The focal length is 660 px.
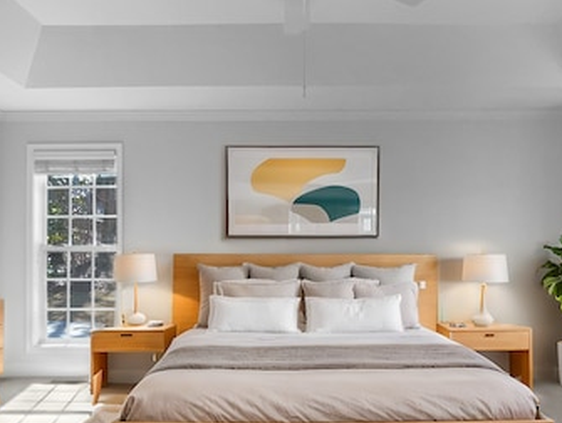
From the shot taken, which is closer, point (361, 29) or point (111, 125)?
point (361, 29)

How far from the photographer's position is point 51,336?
615cm

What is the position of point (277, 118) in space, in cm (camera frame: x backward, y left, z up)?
(-606, 3, 85)

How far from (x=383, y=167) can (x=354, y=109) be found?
584 mm

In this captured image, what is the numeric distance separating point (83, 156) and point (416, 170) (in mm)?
3071

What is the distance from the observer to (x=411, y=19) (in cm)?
488

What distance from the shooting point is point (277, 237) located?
600 cm

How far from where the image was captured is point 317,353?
382cm

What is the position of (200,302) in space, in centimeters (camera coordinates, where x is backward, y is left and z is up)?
(-566, 69, -78)

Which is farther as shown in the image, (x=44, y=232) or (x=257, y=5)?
(x=44, y=232)

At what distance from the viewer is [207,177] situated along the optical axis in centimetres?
605

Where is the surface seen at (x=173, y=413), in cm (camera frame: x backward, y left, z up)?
(-302, 49, -92)

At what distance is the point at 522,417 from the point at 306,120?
3599 millimetres

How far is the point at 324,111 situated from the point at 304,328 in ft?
6.70

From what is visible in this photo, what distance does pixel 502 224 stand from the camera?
600 cm

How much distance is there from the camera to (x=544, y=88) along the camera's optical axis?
5.28 m

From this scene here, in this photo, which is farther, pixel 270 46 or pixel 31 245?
pixel 31 245

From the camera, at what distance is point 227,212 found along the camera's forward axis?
19.7 ft

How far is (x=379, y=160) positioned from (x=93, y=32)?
270 centimetres

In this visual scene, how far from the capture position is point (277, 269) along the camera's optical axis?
18.6 ft

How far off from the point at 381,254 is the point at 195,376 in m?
3.06
